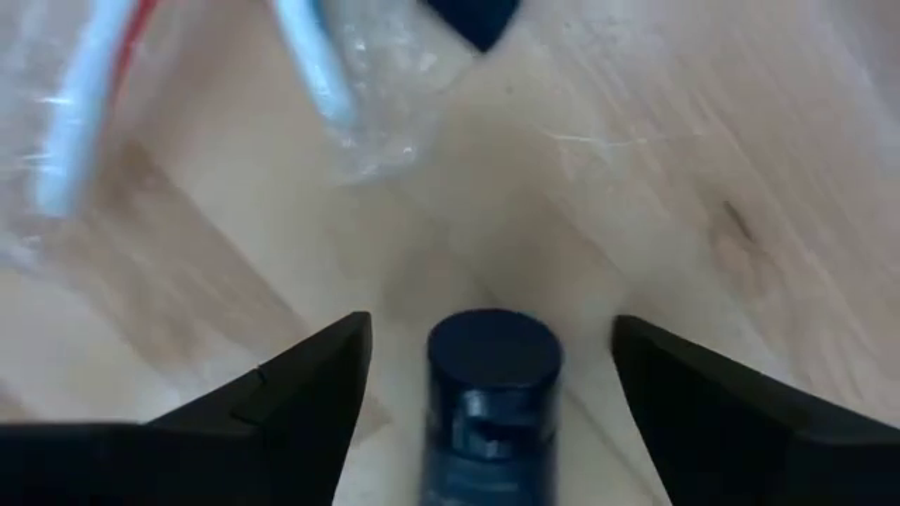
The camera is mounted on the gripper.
the round cap sideways distance from gripper: left: 0.2 centimeters
